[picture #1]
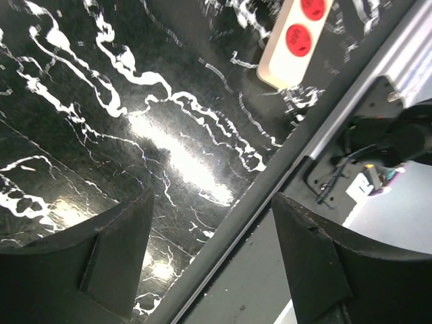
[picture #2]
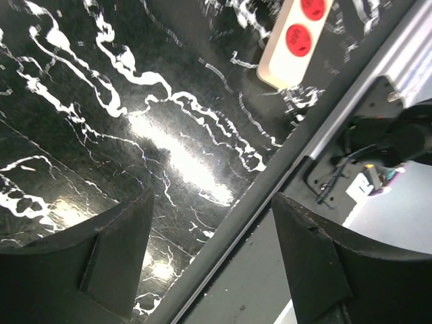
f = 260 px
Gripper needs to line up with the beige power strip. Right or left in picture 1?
right

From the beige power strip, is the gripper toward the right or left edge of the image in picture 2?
left

